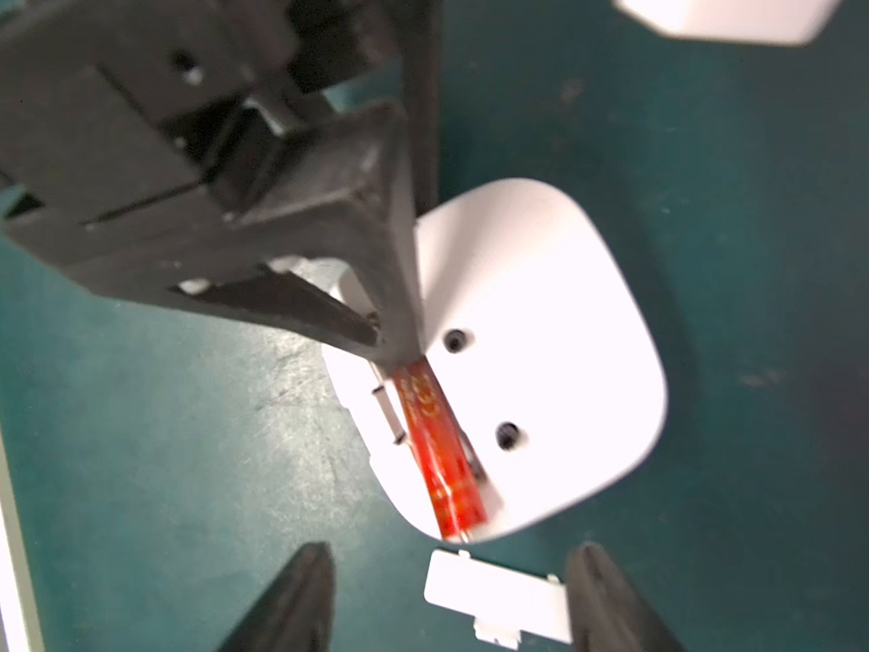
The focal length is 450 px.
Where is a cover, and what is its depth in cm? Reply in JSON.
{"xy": [500, 595], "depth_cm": 17.3}
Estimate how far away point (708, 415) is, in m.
0.165
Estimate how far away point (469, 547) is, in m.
0.175
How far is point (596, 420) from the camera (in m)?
0.133
